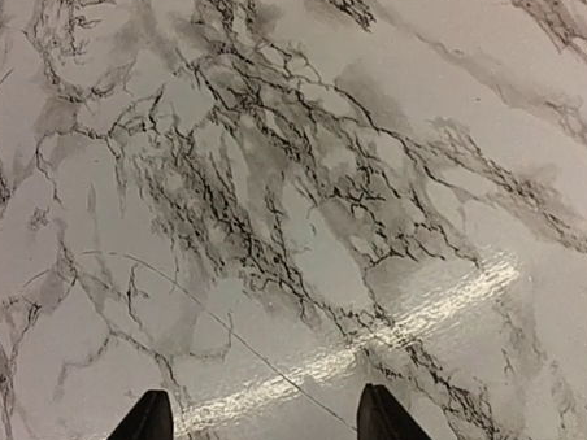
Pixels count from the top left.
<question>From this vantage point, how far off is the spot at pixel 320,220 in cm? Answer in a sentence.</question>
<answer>I'd estimate 22.0 cm.</answer>
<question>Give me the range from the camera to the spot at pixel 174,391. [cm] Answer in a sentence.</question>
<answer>It's 20.4 cm away.</answer>
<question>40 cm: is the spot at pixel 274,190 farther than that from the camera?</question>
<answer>No.</answer>
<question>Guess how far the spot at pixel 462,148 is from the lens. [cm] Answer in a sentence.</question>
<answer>It's about 21.8 cm away.</answer>
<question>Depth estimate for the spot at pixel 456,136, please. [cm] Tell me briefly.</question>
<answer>22.0 cm, roughly.</answer>
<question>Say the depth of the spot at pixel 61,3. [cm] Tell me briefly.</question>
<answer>Maybe 32.2 cm.</answer>
